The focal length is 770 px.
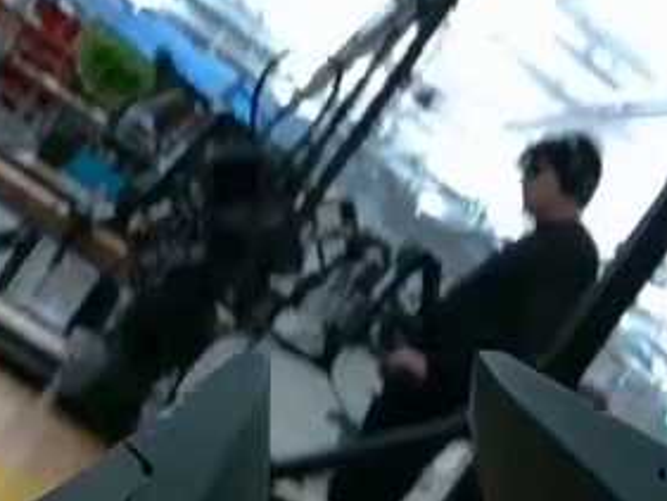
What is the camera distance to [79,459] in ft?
2.143

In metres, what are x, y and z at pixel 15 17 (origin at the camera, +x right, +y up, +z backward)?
(-2.010, 1.467, -4.790)

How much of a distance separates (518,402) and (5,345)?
0.737 metres

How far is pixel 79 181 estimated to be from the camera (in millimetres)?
2259

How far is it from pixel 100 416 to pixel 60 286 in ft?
4.173

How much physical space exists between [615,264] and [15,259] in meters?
1.860

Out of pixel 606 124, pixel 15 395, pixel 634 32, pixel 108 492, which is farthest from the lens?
pixel 606 124

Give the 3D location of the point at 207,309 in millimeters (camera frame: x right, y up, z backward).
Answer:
(-121, -57, -735)

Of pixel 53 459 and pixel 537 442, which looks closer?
pixel 537 442

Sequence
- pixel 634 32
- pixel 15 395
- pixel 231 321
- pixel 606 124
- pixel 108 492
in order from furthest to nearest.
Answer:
pixel 606 124, pixel 634 32, pixel 15 395, pixel 231 321, pixel 108 492

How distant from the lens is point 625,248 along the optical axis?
791 mm

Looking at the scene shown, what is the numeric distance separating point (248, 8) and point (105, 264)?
345.3 centimetres

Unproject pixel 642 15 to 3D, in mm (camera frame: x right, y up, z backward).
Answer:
(1553, 1185, -3911)

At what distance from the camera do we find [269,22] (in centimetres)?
482.4

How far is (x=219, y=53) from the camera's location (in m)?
4.823

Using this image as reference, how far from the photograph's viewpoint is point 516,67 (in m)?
4.486

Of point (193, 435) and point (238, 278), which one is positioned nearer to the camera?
point (193, 435)

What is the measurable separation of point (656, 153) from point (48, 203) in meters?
3.564

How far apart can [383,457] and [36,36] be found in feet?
15.514

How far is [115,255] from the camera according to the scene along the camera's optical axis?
1731mm

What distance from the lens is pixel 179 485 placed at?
0.220ft

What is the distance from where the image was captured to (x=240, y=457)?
0.081 m
